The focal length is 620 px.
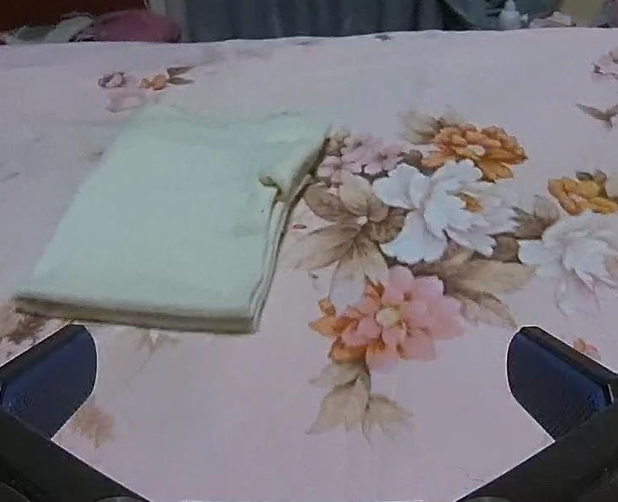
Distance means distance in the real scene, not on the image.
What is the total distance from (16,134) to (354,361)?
0.49 m

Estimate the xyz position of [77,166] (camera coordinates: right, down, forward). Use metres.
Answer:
(-0.232, -0.081, 0.594)

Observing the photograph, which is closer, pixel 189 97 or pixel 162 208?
pixel 162 208

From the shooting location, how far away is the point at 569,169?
507 mm

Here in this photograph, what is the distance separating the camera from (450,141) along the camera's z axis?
56.6 cm

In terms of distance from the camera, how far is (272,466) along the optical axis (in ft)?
1.05

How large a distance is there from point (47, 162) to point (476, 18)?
54.28 inches

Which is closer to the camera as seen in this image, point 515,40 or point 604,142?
point 604,142

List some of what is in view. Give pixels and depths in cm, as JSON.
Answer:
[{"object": "small bottle", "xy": [508, 12], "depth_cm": 152.1}]

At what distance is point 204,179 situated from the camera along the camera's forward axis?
0.49 meters

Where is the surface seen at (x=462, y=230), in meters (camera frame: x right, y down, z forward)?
(0.115, -0.014, 0.461)

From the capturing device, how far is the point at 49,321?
423mm

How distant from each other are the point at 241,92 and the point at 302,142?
0.614 feet

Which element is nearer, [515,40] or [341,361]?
[341,361]

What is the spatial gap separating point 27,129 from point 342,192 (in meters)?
0.39

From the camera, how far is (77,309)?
16.44 inches

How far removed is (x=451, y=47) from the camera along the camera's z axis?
28.51 inches

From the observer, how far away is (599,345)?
13.76 inches
